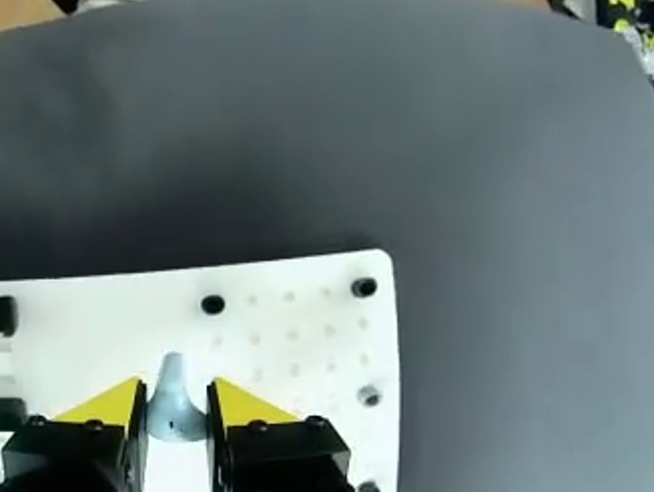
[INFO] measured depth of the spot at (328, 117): 24.8 centimetres.
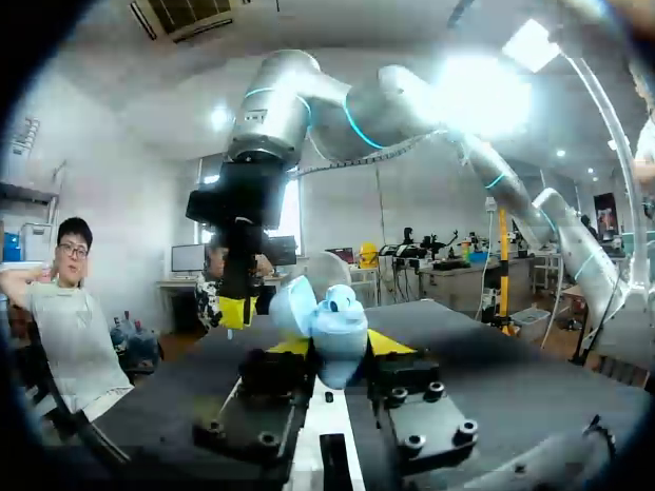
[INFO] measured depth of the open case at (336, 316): 9.2 centimetres.
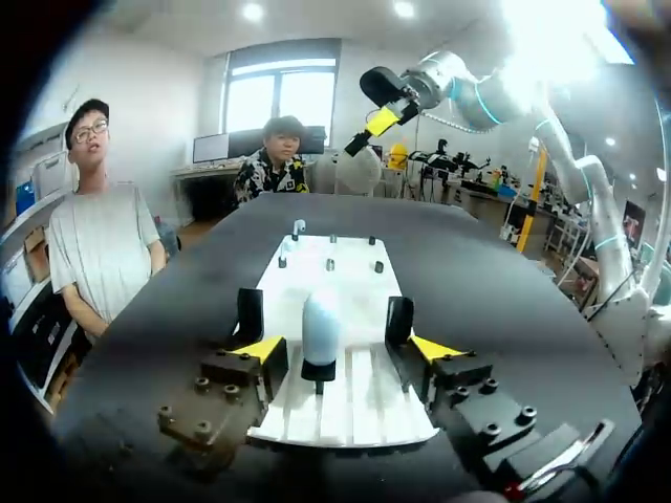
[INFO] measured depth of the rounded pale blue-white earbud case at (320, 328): 11.8 centimetres.
